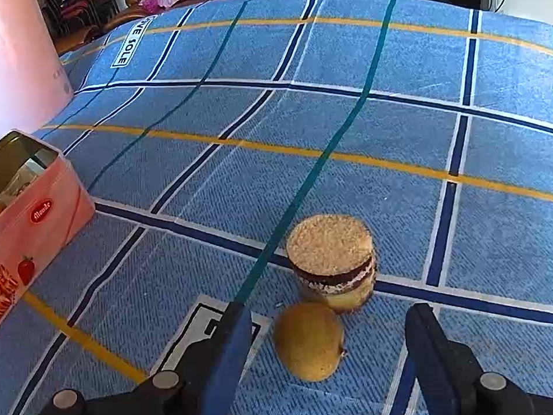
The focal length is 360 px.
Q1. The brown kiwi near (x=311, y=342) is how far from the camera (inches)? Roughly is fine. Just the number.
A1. 5

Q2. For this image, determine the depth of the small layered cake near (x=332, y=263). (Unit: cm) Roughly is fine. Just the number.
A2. 13

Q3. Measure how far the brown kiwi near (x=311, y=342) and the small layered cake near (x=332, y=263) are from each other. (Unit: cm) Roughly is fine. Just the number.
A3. 3

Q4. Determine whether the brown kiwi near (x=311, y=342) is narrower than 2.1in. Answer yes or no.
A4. yes

